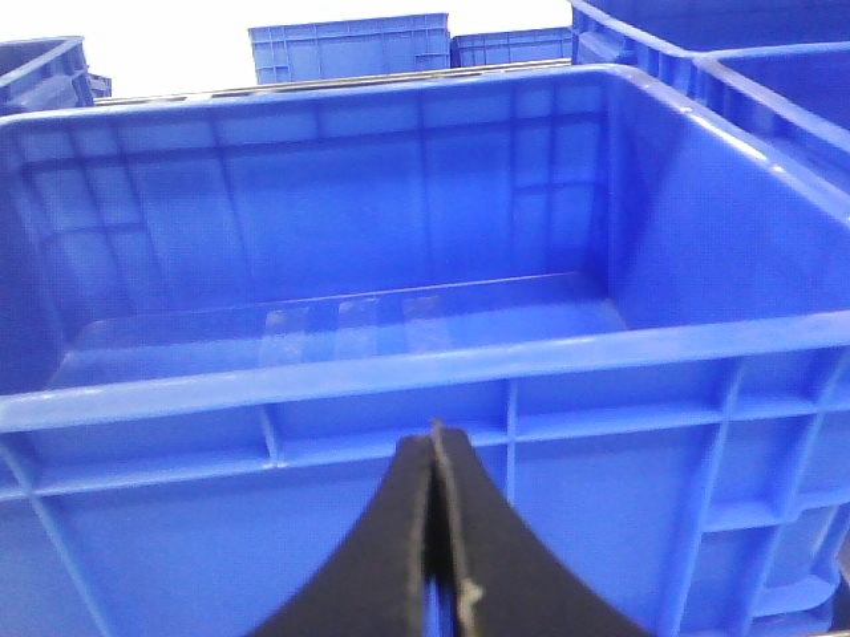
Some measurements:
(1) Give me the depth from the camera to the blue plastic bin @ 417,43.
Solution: About 141.9 centimeters.
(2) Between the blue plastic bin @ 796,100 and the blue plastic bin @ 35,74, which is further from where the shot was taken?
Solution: The blue plastic bin @ 35,74.
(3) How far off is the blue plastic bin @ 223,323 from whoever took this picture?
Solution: About 49.5 centimeters.
